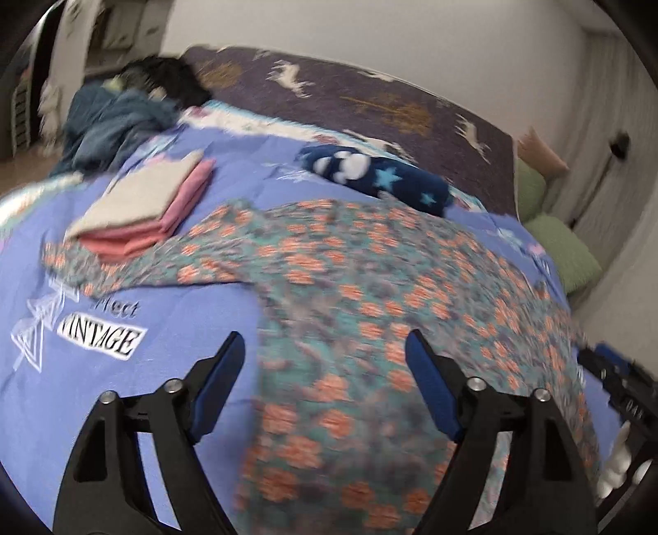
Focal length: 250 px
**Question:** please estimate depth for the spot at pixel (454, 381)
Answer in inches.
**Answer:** Approximately 2.8 inches

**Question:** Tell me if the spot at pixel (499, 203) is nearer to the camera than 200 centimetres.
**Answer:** Yes

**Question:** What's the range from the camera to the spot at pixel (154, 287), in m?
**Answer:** Approximately 0.201 metres

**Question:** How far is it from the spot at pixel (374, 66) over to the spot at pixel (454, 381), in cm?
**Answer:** Approximately 142.5 centimetres

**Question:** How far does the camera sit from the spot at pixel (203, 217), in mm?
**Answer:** Approximately 335 millimetres

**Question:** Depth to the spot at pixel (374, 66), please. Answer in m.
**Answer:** Approximately 0.984 metres

